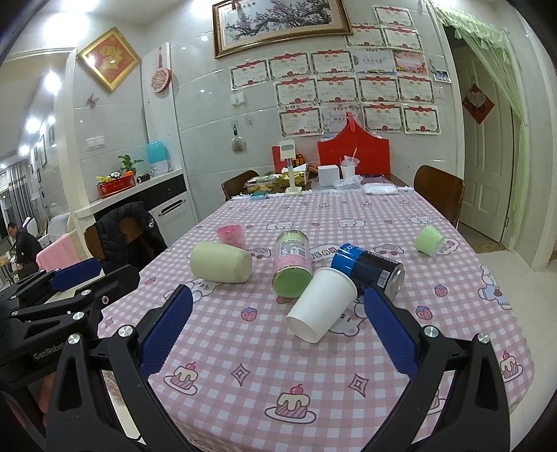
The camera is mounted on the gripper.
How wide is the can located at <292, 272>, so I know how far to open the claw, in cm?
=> 6.1 cm
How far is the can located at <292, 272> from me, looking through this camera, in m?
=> 0.321 m
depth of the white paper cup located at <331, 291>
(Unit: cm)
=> 26.4 cm
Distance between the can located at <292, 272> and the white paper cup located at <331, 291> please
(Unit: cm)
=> 7.5 cm
